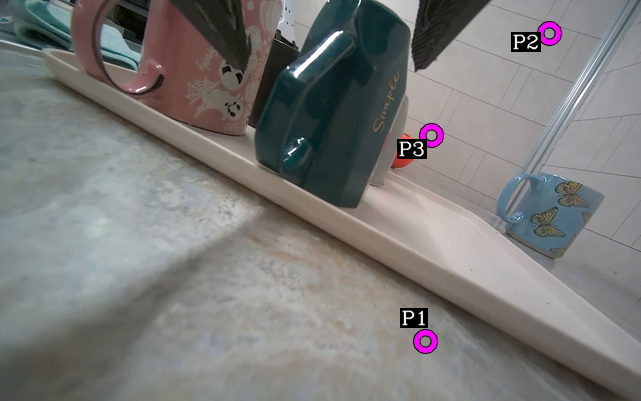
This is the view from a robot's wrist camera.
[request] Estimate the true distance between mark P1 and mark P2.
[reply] 988 mm
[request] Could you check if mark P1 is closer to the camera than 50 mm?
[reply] nope
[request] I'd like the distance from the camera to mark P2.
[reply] 674 mm
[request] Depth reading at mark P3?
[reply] 784 mm
